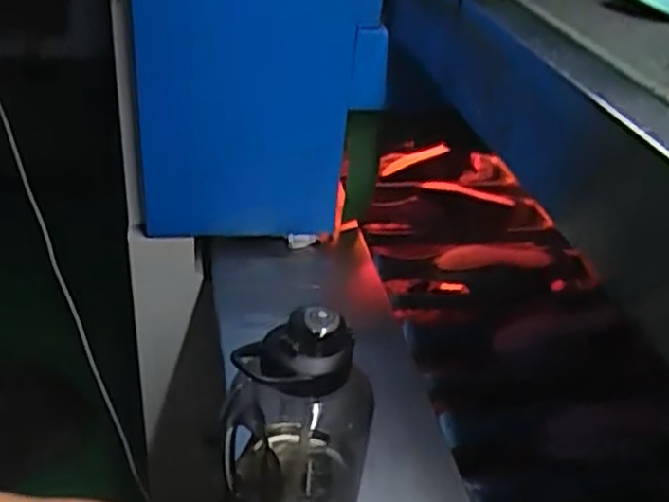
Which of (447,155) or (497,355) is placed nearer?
(497,355)

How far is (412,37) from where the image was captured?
94.4cm

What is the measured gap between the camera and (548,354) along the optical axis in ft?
3.291

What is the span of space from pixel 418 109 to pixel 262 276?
12.35 inches

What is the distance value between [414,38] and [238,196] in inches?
23.61

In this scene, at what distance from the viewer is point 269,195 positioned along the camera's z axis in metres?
1.531

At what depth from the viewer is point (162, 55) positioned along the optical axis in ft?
3.598

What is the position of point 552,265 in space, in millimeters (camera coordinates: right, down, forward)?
(347, 31, 1237)

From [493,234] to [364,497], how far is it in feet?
2.671

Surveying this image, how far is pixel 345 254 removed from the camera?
47.21 inches

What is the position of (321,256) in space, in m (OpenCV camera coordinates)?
(-0.024, 0.013, 1.164)

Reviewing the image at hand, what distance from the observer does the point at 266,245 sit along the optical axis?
1130mm

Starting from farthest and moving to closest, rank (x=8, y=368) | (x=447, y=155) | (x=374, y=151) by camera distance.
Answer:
(x=8, y=368) → (x=447, y=155) → (x=374, y=151)

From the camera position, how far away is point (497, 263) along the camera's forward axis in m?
1.210

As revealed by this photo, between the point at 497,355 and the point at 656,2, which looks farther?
the point at 497,355

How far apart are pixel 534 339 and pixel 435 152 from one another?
0.589 meters

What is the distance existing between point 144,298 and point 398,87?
52.3 cm

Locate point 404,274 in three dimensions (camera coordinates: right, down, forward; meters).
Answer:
(0.111, 0.045, 1.243)

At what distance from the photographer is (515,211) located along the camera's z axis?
1409 mm

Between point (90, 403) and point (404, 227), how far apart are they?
1038 mm

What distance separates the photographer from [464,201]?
4.566 ft

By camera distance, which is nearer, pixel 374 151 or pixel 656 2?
pixel 656 2

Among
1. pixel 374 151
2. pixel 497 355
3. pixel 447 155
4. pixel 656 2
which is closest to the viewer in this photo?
pixel 656 2
